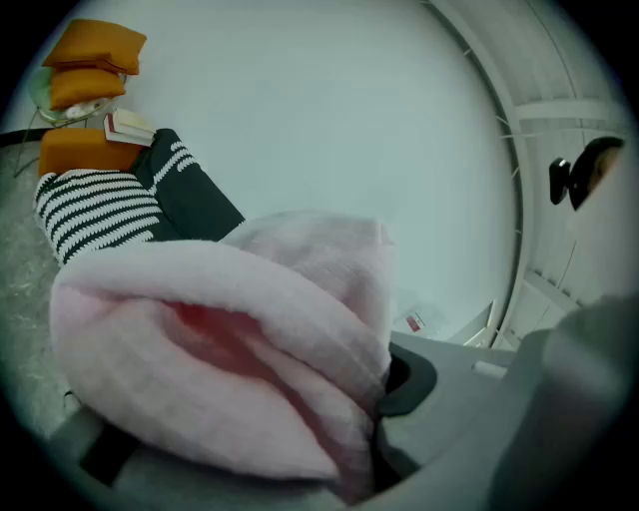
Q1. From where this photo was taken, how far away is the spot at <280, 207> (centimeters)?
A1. 73.3 cm

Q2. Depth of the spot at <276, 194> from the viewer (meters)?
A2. 0.706 m

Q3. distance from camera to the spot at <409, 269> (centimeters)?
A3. 97.8 cm

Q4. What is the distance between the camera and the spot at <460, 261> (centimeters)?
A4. 102.5 cm

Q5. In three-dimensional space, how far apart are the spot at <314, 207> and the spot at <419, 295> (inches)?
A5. 43.3 in

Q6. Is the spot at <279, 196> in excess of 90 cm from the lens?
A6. no

